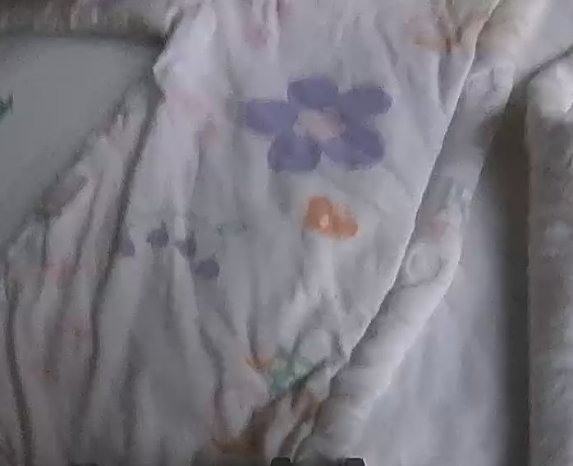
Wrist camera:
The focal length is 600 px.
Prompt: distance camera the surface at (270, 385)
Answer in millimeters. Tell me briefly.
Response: The surface at (270, 385) sits about 182 mm away.

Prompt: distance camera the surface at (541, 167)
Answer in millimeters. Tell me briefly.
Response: The surface at (541, 167) sits about 186 mm away.

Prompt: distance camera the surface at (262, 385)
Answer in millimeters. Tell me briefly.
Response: The surface at (262, 385) sits about 182 mm away.

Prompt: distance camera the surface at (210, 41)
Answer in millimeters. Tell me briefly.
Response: The surface at (210, 41) sits about 265 mm away.

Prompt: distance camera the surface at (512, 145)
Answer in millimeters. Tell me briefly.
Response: The surface at (512, 145) sits about 210 mm away.

